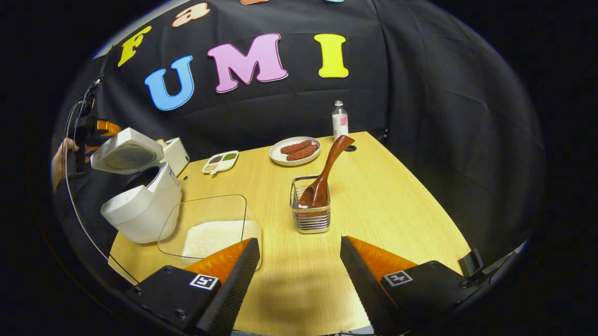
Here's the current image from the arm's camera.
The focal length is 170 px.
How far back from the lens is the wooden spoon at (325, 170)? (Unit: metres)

That's 0.331 metres.

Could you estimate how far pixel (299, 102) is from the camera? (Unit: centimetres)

The camera is 77.4 centimetres from pixel (299, 102).

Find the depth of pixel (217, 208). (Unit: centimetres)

The depth is 42.7 centimetres.

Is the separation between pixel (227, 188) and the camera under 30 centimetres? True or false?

False

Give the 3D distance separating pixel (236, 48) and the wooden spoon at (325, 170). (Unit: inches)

About 30.3 inches.

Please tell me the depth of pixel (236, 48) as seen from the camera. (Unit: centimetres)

Looks like 55.1 centimetres.

